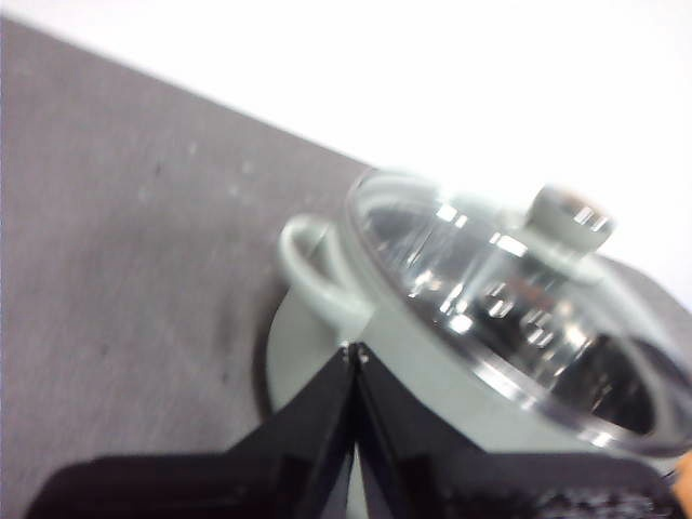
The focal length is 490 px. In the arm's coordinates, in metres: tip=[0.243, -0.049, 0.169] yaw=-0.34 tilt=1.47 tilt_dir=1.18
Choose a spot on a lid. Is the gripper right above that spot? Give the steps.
Lid: at (613, 361)
Going straight down, the gripper lands: below the image
Error right in the image ≈ 0.212 m
Error up in the image ≈ 0.158 m
Image right, in the arm's axes = (cos(yaw), sin(yaw)) = (cos(-0.34), sin(-0.34)) = (0.943, -0.333)
Image up, in the arm's axes = (-sin(yaw), cos(yaw)) = (0.333, 0.943)
Move = error right × image right + error up × image up = 0.212 × (0.943, -0.333) + 0.158 × (0.333, 0.943) = (0.253, 0.078) m
Target = tip + move = (0.243, -0.049) + (0.253, 0.078) = (0.496, 0.029) m
Distance to move = √(0.253² + 0.078²) = 0.265 m
Lined up (within 0.02 m)? 0.265 ≥ 0.02, so no
